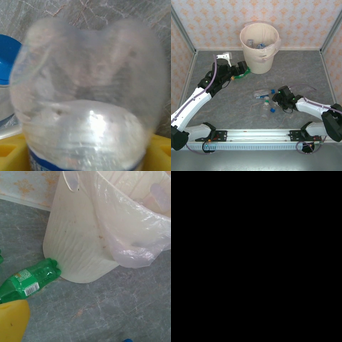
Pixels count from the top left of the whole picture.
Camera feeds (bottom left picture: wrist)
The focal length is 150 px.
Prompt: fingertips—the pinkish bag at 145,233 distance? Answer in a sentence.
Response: The distance separating the pinkish bag at 145,233 from the fingertips is 0.142 m.

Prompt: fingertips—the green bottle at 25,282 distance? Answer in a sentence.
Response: The distance separating the green bottle at 25,282 from the fingertips is 0.258 m.

